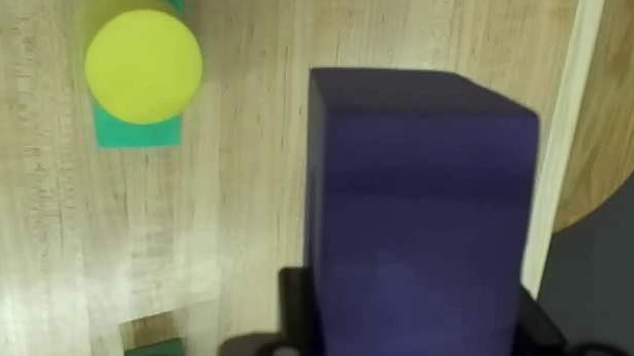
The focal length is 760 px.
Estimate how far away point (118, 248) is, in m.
0.447
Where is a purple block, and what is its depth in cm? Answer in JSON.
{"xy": [421, 141], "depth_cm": 13.9}
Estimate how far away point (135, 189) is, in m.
0.433
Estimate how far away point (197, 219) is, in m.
0.452
